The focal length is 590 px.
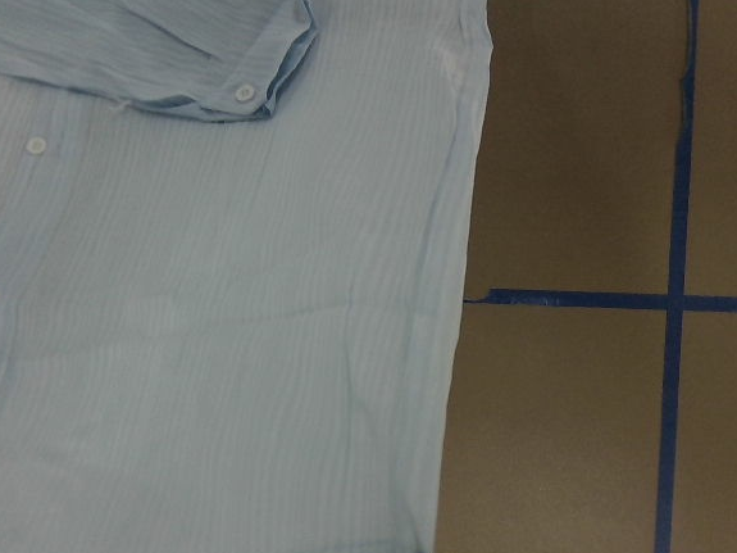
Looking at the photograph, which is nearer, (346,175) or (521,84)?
(346,175)

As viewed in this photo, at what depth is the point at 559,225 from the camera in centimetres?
37.7

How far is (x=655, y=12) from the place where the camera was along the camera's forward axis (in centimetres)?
37.0

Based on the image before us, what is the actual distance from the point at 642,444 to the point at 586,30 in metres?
0.264

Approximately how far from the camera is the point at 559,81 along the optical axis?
375mm

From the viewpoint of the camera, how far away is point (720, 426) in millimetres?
366

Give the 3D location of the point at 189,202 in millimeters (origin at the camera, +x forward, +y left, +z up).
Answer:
(366, 110, 46)

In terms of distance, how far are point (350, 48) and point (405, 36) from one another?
0.036 metres

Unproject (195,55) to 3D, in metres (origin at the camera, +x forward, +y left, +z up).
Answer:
(0.381, 0.111, 0.142)

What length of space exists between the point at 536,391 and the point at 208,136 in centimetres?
26.4

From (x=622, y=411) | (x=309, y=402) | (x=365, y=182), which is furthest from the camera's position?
(x=622, y=411)

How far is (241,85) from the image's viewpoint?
0.373m

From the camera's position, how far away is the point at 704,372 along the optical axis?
0.368 metres

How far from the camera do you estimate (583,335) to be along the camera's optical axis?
14.76 inches

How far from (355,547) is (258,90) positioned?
26.9cm

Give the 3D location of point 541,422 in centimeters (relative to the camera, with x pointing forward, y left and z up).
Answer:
(37.8, -11.1, -9.3)

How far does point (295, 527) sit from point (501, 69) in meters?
0.297

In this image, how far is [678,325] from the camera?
370 mm

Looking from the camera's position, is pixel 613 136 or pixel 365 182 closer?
pixel 365 182

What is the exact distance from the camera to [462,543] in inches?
15.10

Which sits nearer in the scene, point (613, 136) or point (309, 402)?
point (309, 402)

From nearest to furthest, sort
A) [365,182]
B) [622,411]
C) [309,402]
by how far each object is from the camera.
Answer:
[309,402] → [365,182] → [622,411]

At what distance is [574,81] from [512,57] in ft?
0.140
